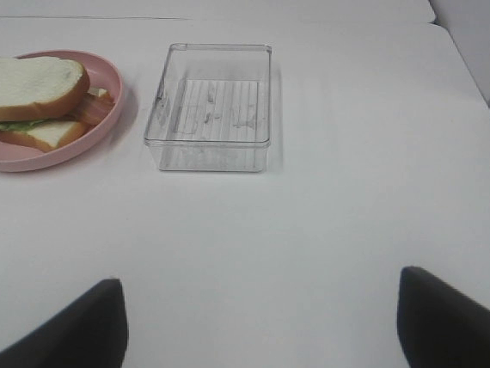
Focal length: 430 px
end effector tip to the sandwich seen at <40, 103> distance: 43.9 centimeters.
